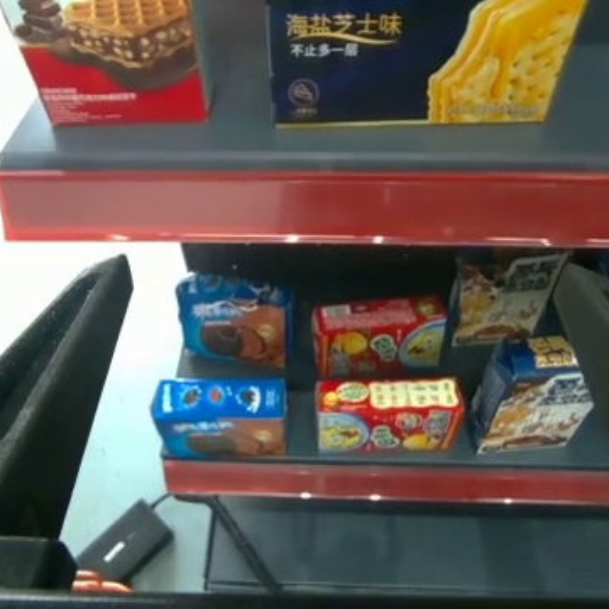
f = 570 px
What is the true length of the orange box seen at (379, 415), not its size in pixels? 146mm
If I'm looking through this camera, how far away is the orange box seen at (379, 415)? 576mm
